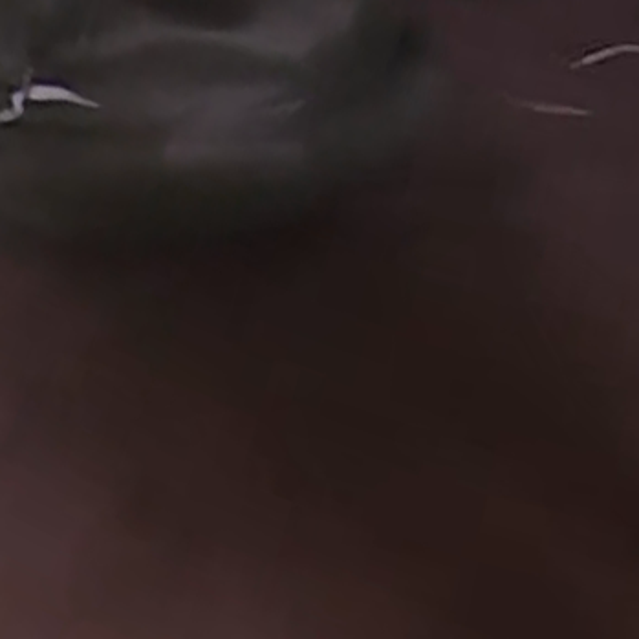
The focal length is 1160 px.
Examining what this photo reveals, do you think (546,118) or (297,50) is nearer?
(297,50)

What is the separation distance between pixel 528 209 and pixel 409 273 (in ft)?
0.50

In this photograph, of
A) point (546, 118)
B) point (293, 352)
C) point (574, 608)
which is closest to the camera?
point (574, 608)

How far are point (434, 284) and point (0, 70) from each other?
1.702 feet

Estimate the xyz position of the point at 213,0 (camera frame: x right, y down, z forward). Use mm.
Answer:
(-107, -323, 1157)

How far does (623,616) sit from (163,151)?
1.903ft

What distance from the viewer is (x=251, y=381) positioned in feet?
4.09

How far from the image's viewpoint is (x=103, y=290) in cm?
120.8

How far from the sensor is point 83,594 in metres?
1.08

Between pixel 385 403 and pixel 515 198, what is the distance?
0.893 ft

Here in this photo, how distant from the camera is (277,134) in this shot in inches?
44.66

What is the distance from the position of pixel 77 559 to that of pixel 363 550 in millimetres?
267

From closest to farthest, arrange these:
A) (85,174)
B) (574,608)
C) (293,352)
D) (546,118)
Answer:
(574,608), (85,174), (293,352), (546,118)

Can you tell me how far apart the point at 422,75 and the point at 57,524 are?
0.60 metres

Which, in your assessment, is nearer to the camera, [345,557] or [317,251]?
[345,557]

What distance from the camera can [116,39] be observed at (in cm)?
101.5

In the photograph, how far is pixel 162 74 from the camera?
1.04 metres

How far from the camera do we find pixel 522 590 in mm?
1003

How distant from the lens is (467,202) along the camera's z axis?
128.1 centimetres

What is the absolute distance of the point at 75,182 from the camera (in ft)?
3.70

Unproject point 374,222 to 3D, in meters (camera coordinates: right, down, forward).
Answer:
(0.058, -0.103, 1.230)

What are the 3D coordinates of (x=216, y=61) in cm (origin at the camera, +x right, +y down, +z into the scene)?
(-9.3, -23.5, 104.1)
